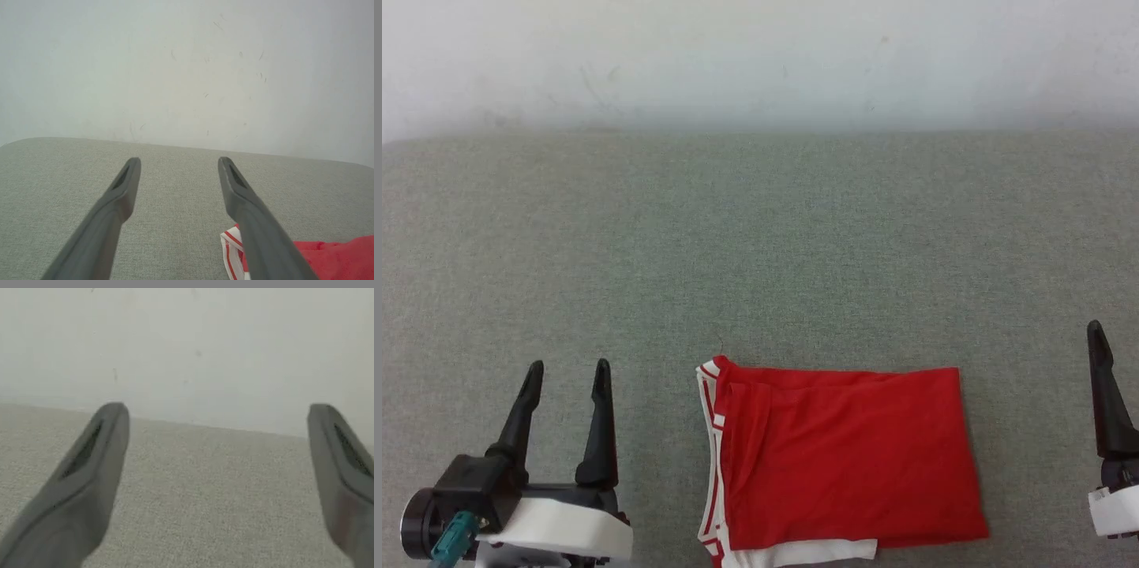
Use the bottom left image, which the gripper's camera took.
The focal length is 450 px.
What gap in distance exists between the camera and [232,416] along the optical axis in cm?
69.0

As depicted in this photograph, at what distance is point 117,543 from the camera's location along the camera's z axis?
339 millimetres

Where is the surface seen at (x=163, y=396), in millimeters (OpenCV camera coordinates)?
(-35, -49, 700)

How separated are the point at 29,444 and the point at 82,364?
256 mm

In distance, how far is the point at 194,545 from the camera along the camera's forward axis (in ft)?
1.110

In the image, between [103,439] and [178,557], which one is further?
[178,557]

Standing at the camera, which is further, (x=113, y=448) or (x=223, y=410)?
(x=223, y=410)

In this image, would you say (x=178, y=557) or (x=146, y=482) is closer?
(x=178, y=557)

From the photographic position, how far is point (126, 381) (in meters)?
0.702

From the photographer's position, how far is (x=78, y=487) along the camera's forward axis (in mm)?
84

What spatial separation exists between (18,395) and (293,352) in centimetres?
44.6

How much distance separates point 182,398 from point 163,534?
0.368 meters

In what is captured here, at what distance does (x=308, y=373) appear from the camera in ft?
2.077

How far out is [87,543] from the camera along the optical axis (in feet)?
0.280

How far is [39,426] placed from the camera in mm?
520

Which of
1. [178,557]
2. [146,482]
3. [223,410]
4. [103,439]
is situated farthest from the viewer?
[223,410]

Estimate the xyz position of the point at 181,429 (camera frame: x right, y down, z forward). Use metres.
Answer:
(-0.005, 0.000, 0.528)

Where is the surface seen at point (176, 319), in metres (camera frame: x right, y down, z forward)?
(-0.014, -0.156, 0.642)

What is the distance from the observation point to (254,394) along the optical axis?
26.21 inches

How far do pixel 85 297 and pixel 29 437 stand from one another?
0.855 feet

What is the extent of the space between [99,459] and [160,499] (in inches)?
11.94

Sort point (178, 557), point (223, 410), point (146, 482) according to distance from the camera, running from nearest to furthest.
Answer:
point (178, 557)
point (146, 482)
point (223, 410)

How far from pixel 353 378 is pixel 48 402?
47.6 cm
